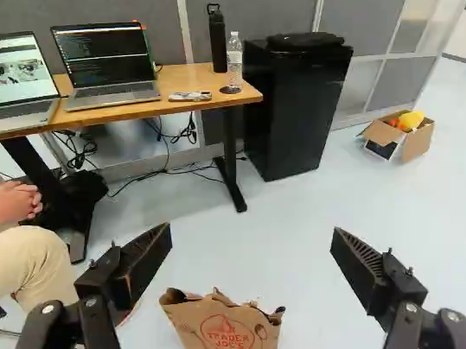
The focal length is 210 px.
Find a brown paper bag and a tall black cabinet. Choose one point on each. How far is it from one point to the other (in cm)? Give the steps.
Brown paper bag: pixel (226, 335), depth ≈ 64.1 cm
Tall black cabinet: pixel (294, 106), depth ≈ 116.2 cm
Offset across the image ≈ 96.2 cm
Depth offset = 116.2 - 64.1 = 52.1 cm
Distance = √(offset across the image² + depth offset²) = √(96.2² + 52.1²) = 109.4 cm
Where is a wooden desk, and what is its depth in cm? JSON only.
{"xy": [196, 76], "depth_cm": 92.3}
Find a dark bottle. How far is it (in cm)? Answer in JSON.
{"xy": [218, 41], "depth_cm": 87.1}
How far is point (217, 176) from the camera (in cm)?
152.3
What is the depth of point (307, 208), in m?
1.312
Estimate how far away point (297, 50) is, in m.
0.971
